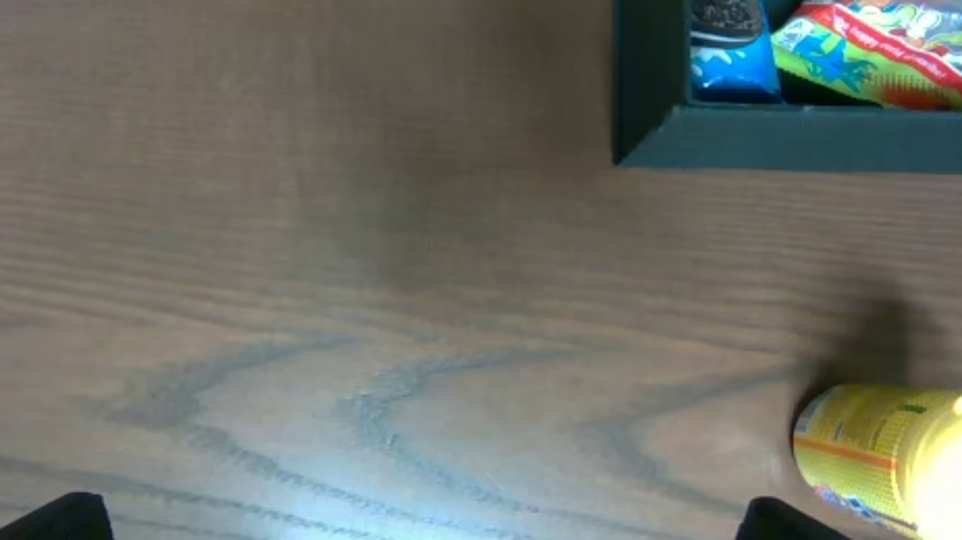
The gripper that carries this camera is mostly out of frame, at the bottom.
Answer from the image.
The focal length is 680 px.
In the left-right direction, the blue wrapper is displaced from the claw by 0.122 m to the right.
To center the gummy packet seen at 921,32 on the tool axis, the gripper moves 0.205 m to the right and 0.048 m up.
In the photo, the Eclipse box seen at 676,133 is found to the right of the gripper.
